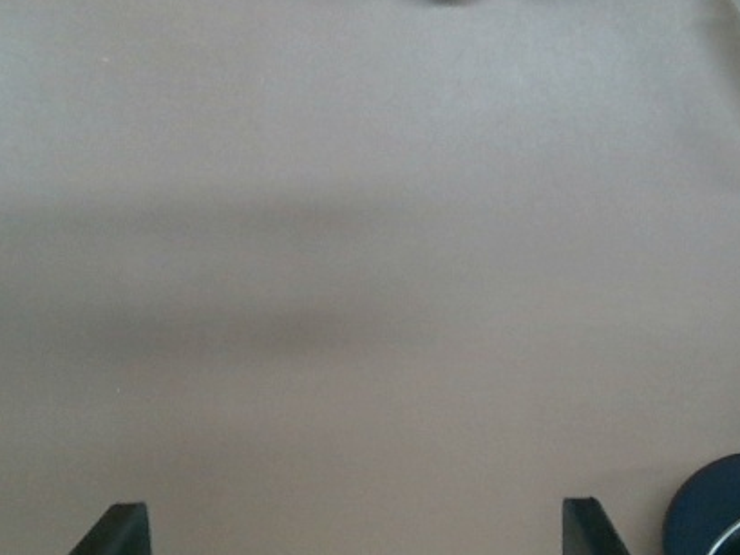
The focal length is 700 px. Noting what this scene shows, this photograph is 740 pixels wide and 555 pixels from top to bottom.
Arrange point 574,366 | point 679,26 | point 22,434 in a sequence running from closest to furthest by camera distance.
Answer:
point 679,26 < point 574,366 < point 22,434

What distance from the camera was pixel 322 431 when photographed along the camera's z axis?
619 mm

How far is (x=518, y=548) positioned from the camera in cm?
63.4

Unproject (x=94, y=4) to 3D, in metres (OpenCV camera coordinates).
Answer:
(-0.215, -0.215, 0.551)

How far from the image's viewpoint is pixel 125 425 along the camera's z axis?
62.9 centimetres

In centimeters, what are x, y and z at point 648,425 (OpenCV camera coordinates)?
(24.4, 13.0, 60.2)

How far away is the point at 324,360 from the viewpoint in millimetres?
605

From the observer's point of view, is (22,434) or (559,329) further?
(22,434)

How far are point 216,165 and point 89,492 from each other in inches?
12.56

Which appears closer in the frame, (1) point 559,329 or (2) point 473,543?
(1) point 559,329

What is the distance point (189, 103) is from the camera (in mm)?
564

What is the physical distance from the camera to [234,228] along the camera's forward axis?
584mm

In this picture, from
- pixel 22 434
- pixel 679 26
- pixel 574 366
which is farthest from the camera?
pixel 22 434

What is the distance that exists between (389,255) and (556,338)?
0.519 feet

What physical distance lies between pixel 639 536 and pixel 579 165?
340 mm

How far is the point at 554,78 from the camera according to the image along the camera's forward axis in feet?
1.78

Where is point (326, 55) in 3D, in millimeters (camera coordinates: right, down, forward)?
(-34, -176, 550)

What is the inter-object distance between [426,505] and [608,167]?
0.33 meters

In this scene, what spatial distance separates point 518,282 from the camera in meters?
0.58

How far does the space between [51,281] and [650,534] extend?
1.870 feet

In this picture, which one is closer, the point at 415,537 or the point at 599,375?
the point at 599,375

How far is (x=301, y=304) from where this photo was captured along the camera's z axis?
23.44 inches

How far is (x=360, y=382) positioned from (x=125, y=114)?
293 millimetres
